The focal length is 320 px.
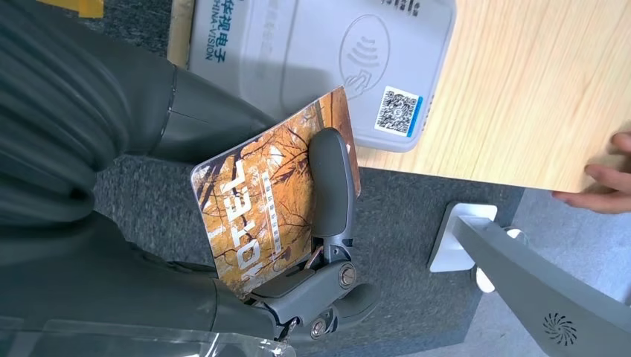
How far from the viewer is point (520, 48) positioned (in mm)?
226

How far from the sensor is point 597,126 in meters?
0.29

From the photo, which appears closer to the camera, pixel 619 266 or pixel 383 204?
pixel 383 204

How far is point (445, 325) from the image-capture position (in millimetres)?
1637

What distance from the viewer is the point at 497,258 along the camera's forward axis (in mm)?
1152

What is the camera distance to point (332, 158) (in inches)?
4.98

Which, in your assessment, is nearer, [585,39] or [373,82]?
[373,82]

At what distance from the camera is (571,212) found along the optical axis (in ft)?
5.67

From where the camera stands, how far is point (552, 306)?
0.98 meters

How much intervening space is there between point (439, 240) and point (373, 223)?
339 millimetres

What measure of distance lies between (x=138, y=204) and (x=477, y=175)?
0.81m

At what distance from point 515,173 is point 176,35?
0.889ft

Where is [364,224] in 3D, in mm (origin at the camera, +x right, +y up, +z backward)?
(185, -158, -1194)

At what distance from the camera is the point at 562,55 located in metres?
0.24

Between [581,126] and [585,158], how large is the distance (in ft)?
0.12

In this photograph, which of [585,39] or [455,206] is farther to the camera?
[455,206]

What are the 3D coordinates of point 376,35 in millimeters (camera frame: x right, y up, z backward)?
(29, 69, -151)

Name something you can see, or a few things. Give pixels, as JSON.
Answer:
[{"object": "orange card", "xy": [254, 216]}]
